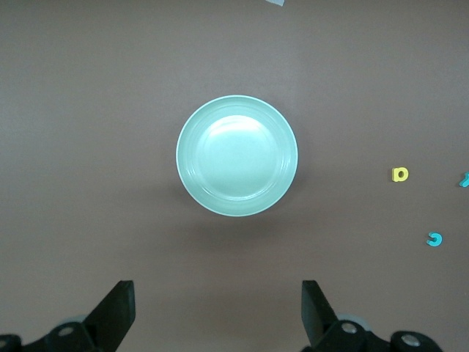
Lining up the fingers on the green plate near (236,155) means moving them one centimetre right and seven centimetres up.
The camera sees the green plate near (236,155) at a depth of forty-eight centimetres.
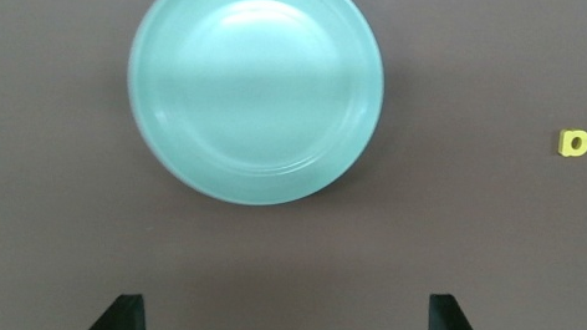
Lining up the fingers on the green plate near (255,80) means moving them four centimetres left and eight centimetres up.
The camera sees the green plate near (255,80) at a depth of forty centimetres.
